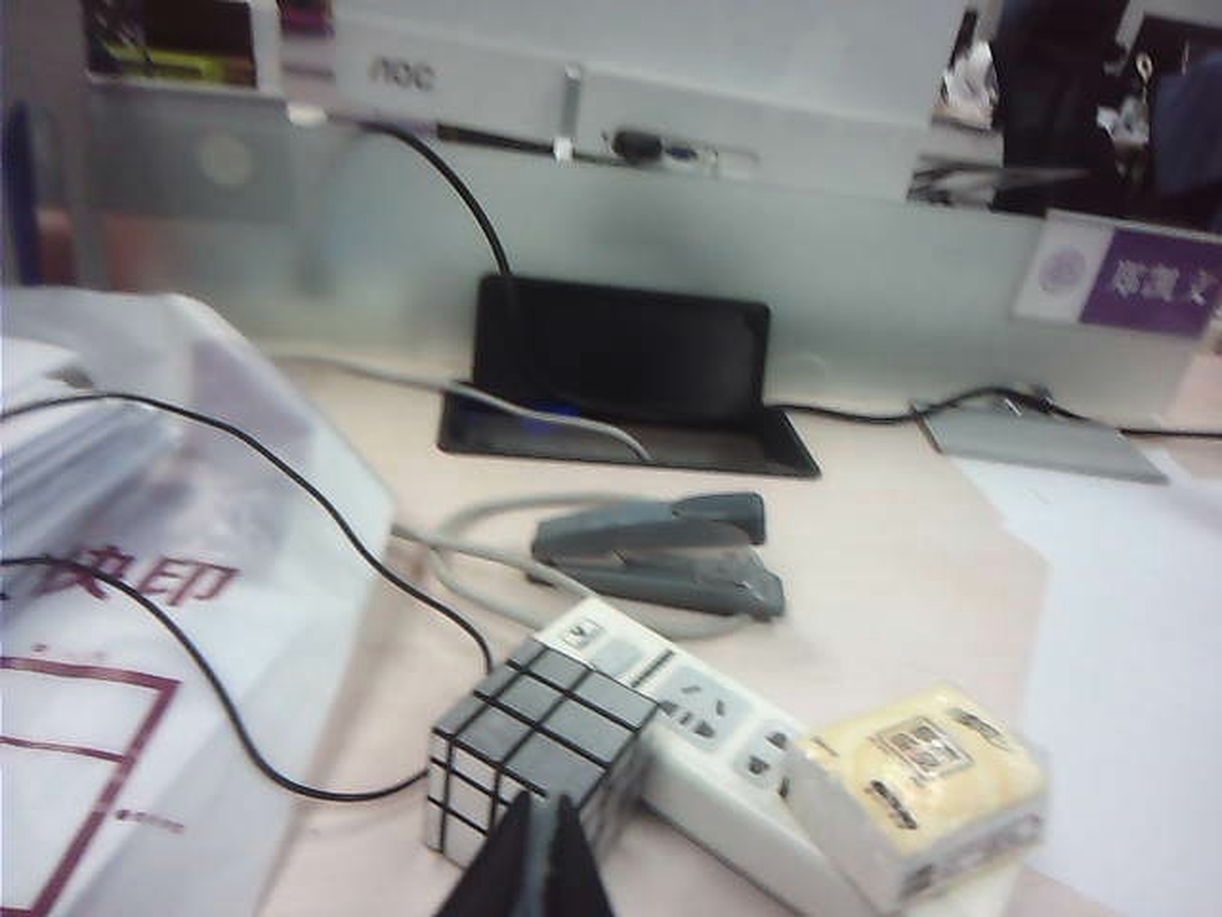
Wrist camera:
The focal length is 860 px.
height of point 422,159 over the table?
Its height is 15 cm.
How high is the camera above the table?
The camera is at 28 cm.
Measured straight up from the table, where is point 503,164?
It's 15 cm up.
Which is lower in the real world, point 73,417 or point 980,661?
Point 980,661 is lower.
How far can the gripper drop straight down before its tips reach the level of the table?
I'd estimate 20 cm.
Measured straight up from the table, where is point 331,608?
It's 3 cm up.
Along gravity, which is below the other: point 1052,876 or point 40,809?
Point 1052,876 is lower.
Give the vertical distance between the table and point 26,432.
It's 9 cm up.
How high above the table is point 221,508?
Its height is 3 cm.
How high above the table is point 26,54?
It's 19 cm up.
